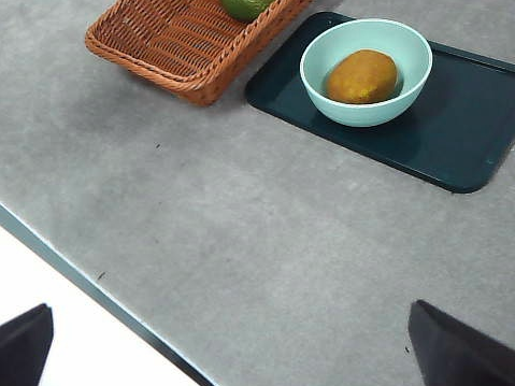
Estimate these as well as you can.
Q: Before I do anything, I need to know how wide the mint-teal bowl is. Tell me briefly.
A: Close to 4.6 inches.
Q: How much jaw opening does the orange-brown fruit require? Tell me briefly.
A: Maybe 2.5 inches.
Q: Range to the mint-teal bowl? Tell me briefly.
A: Roughly 19.3 inches.
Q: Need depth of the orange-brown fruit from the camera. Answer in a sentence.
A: The depth is 18.0 inches.
